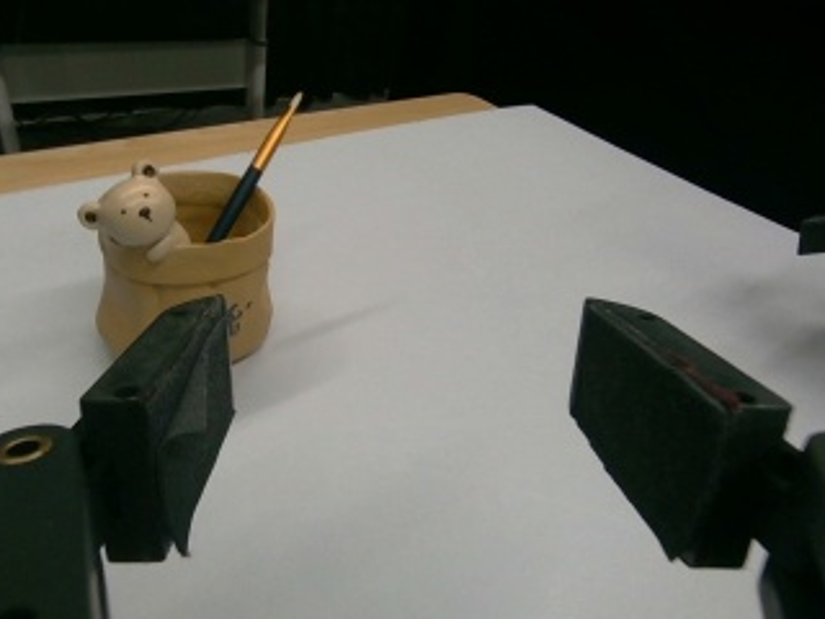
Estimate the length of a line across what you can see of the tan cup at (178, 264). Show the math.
Real span ≈ 7.0 cm
Opposite edges: (103, 262), (265, 267)
Span in the image = √((265 − 103)² + (267 − 262)²) = 162 px
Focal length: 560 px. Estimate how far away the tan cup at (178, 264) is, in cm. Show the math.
Distance = focal length × real span ÷ span in the image = 560 × 7.0 ÷ 162 = 24.2 cm
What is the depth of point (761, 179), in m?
0.810
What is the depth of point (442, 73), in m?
1.407
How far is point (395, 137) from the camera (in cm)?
54.5
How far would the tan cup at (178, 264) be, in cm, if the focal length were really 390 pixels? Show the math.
Distance = focal length × real span ÷ span in the image = 390 × 7.0 ÷ 162 = 16.9 cm
